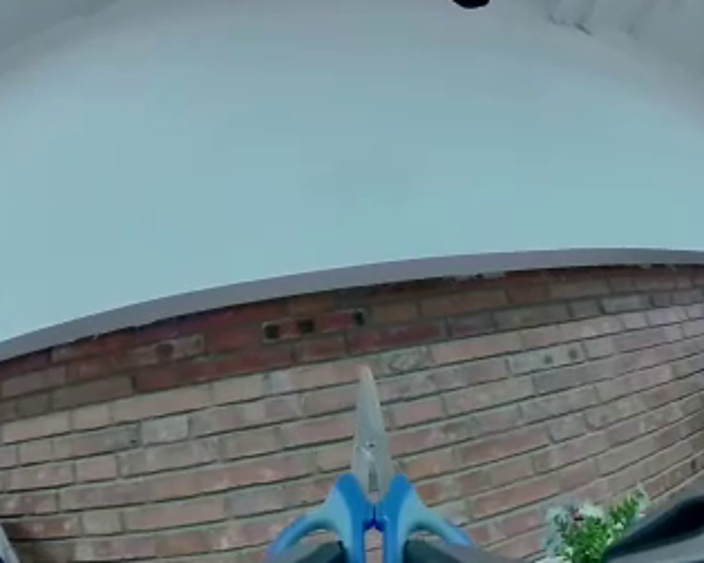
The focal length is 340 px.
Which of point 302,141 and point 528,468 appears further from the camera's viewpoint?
point 302,141

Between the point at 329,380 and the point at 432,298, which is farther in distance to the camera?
the point at 432,298

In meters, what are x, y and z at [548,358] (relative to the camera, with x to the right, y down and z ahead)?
(0.508, 0.177, 0.775)

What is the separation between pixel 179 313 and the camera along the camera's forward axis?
0.713 m

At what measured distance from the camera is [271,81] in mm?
933

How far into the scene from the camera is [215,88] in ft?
3.011

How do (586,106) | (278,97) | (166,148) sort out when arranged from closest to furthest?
(166,148) < (278,97) < (586,106)

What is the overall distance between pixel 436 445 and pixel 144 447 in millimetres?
654

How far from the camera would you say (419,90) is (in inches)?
37.35

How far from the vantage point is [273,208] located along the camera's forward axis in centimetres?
72.6

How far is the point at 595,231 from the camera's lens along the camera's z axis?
0.792 meters

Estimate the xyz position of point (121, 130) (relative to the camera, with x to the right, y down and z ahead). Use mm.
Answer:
(-610, -438, 841)

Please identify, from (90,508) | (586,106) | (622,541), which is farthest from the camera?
(586,106)

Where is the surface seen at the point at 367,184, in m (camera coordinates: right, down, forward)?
(0.033, -0.217, 0.771)

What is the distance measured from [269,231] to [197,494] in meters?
0.569

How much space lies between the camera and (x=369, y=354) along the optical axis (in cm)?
74.6

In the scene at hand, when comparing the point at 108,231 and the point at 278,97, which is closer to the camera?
the point at 108,231

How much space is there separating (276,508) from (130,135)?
0.989 m

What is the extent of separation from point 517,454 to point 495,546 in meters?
0.221

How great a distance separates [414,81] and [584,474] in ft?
3.836

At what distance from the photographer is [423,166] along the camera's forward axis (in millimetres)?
811

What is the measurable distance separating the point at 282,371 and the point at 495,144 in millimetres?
792

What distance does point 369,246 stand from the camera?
2.291ft
